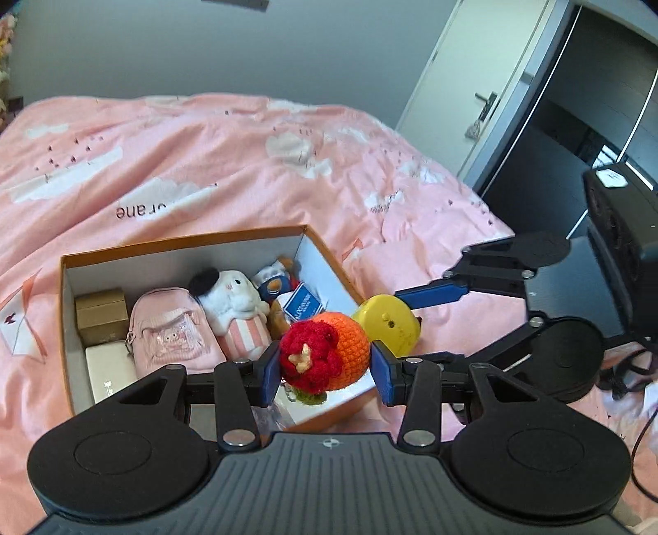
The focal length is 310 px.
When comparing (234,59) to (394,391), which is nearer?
(394,391)

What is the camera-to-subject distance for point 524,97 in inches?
58.33

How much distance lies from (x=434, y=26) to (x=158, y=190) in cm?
253.1

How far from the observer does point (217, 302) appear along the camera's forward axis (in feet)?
0.961

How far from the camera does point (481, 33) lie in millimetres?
1535

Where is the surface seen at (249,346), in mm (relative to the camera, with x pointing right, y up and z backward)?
(-78, -68, -288)

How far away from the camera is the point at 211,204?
16.48 inches

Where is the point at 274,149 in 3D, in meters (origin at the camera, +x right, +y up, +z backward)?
(-0.113, 0.260, -0.587)

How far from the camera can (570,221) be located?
57.38 inches

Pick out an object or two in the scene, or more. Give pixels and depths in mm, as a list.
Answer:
- white door [464,82]: 1792 mm
- pink pouch [166,329]: 257 mm
- white plush [236,304]: 295 mm
- pink duvet [246,164]: 515 mm
- open orange box [185,243]: 277 mm

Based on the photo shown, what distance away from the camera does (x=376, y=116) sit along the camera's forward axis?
2.232 meters

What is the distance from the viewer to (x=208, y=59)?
4.464ft

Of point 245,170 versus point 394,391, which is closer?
point 394,391

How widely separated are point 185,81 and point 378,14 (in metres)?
1.376

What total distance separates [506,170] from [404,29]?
129.1 cm

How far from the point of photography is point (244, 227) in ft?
1.403

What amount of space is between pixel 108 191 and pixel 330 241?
1.199 ft

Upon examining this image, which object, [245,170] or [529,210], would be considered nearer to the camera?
[245,170]
